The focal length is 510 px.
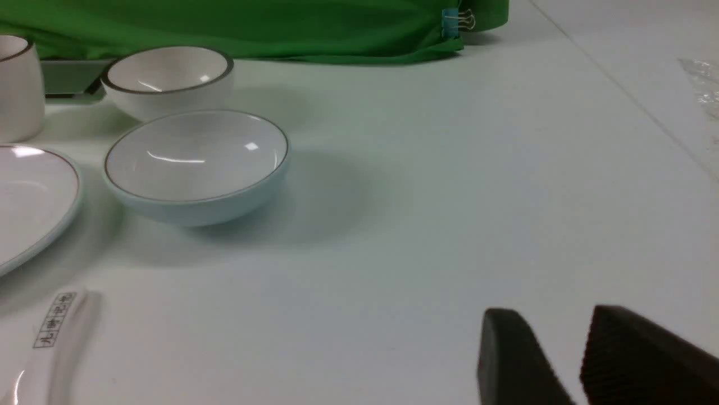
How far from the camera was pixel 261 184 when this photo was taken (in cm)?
33.3

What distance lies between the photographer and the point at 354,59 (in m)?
0.623

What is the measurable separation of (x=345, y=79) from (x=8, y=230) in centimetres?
36.1

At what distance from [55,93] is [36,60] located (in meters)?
0.102

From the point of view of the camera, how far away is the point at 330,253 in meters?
0.344

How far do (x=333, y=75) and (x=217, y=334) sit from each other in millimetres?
382

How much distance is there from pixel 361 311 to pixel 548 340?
107 mm

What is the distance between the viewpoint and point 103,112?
0.510 meters

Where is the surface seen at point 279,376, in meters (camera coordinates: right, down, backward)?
(-0.047, 0.086, -0.268)

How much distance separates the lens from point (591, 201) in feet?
1.295

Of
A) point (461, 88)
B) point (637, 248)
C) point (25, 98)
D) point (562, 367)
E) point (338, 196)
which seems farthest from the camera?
point (461, 88)

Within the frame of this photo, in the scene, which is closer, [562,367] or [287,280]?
[562,367]

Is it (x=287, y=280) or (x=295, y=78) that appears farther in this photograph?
(x=295, y=78)

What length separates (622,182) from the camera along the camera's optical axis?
415 mm

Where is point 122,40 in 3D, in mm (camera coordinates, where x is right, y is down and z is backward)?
(-292, -202, -603)

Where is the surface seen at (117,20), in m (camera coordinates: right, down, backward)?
(-0.295, -0.223, -0.597)

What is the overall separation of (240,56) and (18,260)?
384mm

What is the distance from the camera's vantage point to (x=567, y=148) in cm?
45.7

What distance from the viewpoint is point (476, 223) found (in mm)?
372

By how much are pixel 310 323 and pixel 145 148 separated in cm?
20.7

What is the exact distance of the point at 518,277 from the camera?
0.328 metres

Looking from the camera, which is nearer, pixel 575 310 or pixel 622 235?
pixel 575 310

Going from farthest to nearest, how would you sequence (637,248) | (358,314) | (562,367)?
(637,248)
(358,314)
(562,367)
